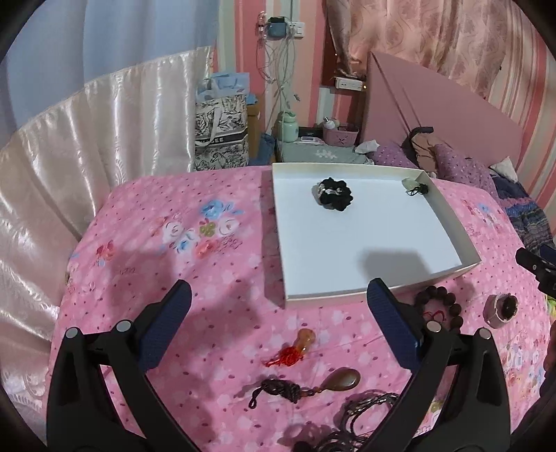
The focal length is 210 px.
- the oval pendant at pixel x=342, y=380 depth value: 0.169 m
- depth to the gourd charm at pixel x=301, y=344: 0.202 m
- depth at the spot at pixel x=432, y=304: 0.226 m
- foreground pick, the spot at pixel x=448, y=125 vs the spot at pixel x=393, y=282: The spot at pixel x=393, y=282
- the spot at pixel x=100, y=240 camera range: 0.268 m
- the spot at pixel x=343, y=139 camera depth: 1.082 m
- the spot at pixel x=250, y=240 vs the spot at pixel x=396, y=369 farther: The spot at pixel x=250, y=240
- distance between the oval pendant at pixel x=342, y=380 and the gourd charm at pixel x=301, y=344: 0.062 m
